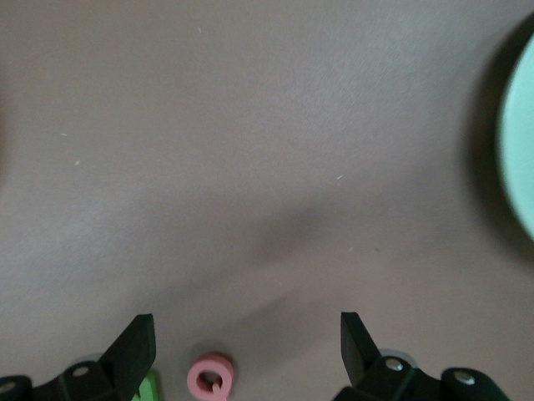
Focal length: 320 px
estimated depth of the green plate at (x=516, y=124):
188 mm.
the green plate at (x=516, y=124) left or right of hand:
Right.
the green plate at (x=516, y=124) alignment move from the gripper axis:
Right 157 mm / up 101 mm.
